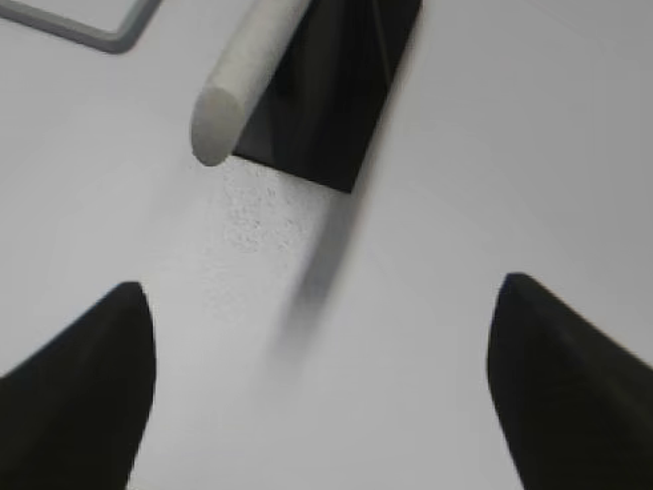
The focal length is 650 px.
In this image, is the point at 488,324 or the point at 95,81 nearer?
the point at 488,324

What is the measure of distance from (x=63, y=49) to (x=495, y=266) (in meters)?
0.301

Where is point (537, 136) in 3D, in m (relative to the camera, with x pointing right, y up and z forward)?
(0.131, 0.067, 0.400)

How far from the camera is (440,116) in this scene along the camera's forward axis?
0.404m

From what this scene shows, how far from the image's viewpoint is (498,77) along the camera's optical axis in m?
0.415

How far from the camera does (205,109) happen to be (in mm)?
224

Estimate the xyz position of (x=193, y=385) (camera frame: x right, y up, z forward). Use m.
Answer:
(-0.068, -0.071, 0.341)

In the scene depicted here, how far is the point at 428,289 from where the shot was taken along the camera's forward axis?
14.27 inches

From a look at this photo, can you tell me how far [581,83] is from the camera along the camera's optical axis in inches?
16.34

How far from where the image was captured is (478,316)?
0.358m

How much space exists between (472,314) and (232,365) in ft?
0.431

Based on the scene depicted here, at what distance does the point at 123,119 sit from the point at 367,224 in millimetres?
163

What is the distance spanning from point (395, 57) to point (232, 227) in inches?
6.07

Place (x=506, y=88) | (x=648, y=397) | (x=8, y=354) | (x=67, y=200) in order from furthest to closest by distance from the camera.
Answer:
(x=506, y=88) > (x=67, y=200) > (x=8, y=354) > (x=648, y=397)

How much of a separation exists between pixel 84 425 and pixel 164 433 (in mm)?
257

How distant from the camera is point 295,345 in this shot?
13.74 inches

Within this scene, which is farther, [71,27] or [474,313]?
[71,27]

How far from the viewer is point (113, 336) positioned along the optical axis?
0.099 meters

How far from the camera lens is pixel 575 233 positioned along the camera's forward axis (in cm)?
37.7

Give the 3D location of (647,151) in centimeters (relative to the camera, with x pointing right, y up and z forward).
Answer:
(19.7, 5.8, 39.8)

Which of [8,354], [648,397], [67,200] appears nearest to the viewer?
[648,397]

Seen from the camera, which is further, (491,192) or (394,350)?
(491,192)

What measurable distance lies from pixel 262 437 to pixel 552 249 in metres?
0.189
